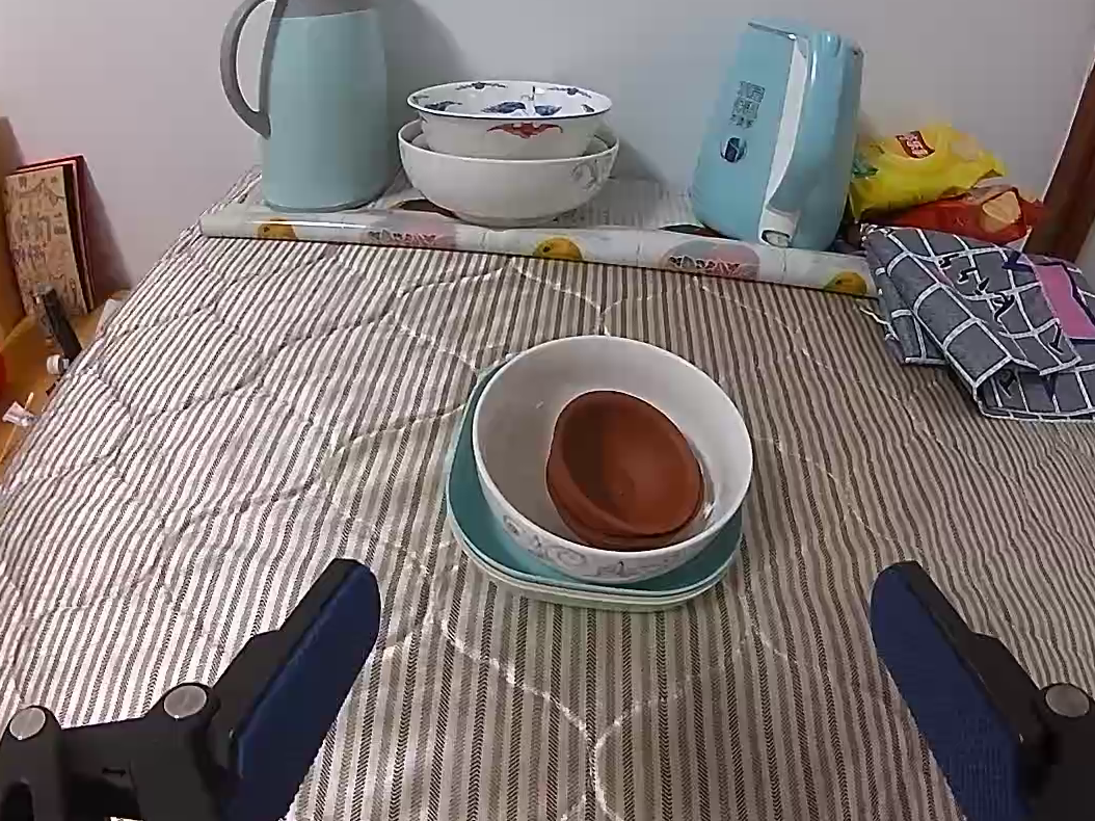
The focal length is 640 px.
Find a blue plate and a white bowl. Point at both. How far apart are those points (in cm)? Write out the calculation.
Blue plate: at (465, 500), depth ≈ 28.0 cm
White bowl: at (517, 411), depth ≈ 28.9 cm
Difference in the image plane ≈ 4.6 cm
Depth difference = 28.9 - 28.0 = 0.9 cm
Straight-line distance = √(difference in the image plane² + depth difference²) = √(4.6² + 0.9²) = 4.7 cm
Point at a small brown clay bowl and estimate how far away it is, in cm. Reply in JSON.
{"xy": [626, 485], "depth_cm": 29.0}
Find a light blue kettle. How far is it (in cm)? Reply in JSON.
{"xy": [326, 134], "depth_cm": 48.2}
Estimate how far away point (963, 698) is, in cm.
7.7
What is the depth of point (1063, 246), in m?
0.689
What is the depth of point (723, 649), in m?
0.282
